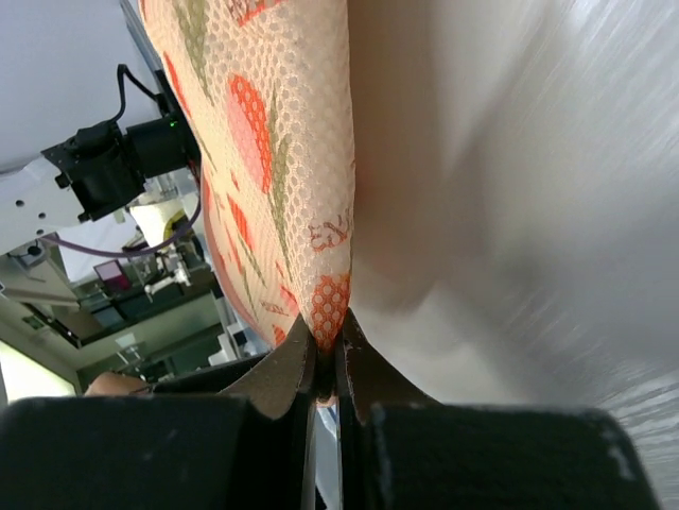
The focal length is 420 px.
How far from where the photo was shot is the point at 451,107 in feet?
0.341

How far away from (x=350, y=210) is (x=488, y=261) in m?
0.041

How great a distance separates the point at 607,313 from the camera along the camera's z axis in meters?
0.087

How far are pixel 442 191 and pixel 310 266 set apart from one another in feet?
0.145

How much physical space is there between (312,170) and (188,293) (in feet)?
15.391

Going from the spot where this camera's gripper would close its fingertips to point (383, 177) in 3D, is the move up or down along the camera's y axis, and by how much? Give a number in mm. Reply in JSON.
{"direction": "up", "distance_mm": 49}

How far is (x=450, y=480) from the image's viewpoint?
0.030 metres

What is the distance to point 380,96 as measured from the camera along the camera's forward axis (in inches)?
5.07

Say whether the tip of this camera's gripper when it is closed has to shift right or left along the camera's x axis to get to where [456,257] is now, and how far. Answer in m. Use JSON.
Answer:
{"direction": "right", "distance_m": 0.040}

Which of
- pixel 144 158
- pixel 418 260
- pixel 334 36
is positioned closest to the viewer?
pixel 334 36

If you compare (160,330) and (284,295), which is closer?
(284,295)

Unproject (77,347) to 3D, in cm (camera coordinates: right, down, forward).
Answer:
(-268.0, 91.4, 421.6)

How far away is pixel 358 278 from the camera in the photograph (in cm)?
20.7

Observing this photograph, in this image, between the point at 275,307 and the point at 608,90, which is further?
the point at 275,307

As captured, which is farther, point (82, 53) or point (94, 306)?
point (94, 306)

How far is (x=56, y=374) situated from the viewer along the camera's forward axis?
4194 millimetres

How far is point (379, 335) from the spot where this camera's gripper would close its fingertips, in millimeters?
71

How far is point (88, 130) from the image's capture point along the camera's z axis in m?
0.439

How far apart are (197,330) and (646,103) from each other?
491.5cm

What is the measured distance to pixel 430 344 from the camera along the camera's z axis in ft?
0.544

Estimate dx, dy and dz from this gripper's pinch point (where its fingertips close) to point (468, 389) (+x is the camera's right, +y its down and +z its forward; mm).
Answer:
(51, 28, 4)

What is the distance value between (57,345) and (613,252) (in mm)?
5080

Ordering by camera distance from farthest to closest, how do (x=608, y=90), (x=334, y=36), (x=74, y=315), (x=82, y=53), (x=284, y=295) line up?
(x=74, y=315) > (x=82, y=53) > (x=284, y=295) > (x=334, y=36) > (x=608, y=90)

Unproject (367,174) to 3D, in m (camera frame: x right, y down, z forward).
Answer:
(0.011, -0.031, 0.156)

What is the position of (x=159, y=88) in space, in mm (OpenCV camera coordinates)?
(-231, -218, 529)

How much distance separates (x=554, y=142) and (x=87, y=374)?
5156 millimetres

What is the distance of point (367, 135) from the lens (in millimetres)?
145
